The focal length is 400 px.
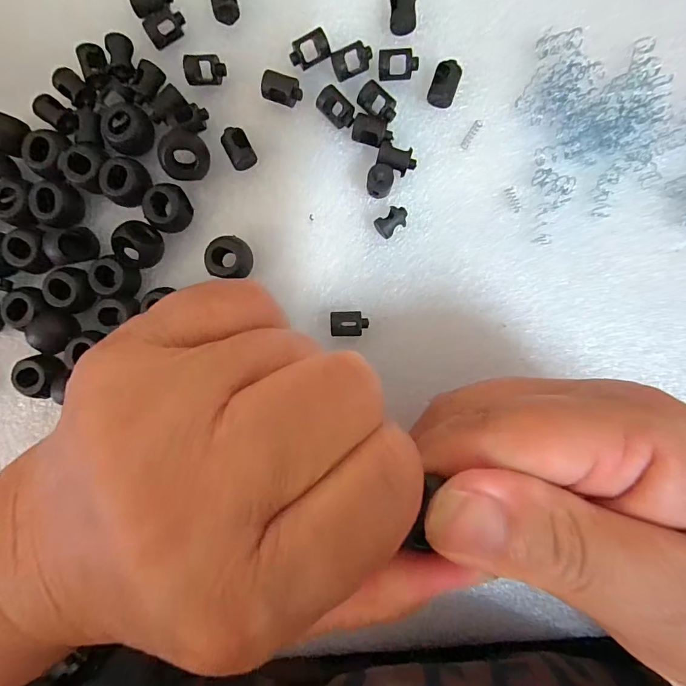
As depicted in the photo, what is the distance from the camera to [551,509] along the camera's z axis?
0.289 ft

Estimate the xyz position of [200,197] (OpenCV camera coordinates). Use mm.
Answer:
(-58, -59, 163)

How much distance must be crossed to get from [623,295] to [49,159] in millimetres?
228

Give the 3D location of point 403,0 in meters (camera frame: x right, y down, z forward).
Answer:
(0.022, -0.126, 0.148)

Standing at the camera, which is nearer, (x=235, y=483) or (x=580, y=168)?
(x=235, y=483)

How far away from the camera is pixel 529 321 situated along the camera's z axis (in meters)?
0.161

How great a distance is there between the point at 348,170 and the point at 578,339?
0.115 meters

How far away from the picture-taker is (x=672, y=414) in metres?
0.091

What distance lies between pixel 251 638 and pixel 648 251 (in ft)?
0.604

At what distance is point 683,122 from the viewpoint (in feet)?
0.494

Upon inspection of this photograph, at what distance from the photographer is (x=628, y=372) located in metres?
0.162

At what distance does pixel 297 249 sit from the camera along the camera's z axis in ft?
0.537

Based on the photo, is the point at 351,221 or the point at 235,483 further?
the point at 351,221

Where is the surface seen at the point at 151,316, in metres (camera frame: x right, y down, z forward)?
(-0.043, -0.006, 0.090)

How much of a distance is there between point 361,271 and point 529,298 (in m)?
0.068

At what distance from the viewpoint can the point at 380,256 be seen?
163 millimetres

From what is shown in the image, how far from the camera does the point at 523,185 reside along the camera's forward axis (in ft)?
0.512

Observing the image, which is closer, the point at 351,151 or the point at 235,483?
the point at 235,483

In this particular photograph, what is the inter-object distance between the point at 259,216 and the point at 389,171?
0.055 m

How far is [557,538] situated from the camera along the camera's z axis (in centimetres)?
8.5

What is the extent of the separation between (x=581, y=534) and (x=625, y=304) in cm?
11.1
